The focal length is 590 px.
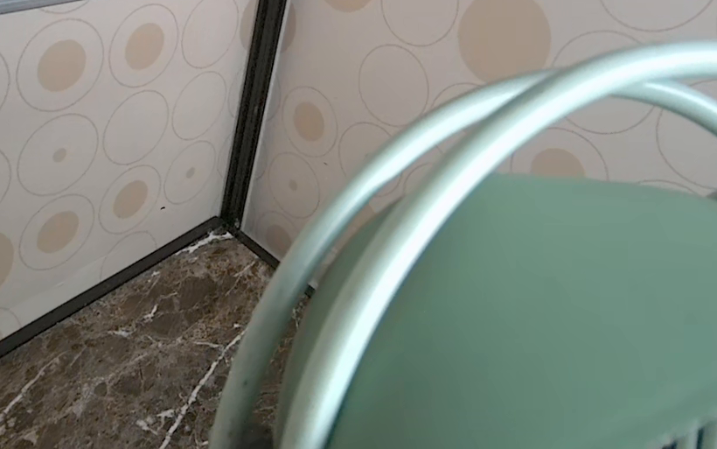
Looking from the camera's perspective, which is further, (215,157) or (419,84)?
(215,157)

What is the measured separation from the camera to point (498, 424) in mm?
73

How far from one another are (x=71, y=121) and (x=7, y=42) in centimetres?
13.1

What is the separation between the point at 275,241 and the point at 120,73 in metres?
0.42

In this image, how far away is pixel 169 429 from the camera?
0.69 metres

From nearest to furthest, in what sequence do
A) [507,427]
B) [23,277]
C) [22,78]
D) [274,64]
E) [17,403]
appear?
[507,427], [22,78], [17,403], [23,277], [274,64]

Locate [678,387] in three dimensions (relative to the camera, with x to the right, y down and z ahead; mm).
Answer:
(35, 16, 74)

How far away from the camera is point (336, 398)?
0.257 feet

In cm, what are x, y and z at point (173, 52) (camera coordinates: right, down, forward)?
(-24.1, -20.7, 71.5)

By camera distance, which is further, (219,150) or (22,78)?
(219,150)

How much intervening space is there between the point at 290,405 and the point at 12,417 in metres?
0.69

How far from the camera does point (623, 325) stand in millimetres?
79

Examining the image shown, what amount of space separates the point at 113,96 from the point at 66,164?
9.4 cm

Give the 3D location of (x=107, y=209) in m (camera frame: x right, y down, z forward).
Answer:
(-0.343, -0.020, 0.771)

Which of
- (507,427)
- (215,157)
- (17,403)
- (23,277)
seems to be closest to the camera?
(507,427)

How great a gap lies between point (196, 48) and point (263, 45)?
0.12 m

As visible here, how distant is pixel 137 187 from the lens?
2.621 ft

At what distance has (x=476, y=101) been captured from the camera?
0.10 m

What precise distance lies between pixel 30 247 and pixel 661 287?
0.75 m

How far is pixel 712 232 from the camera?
9.0 cm

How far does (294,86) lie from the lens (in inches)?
33.89

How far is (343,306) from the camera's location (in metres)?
0.08

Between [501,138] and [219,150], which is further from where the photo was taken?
[219,150]
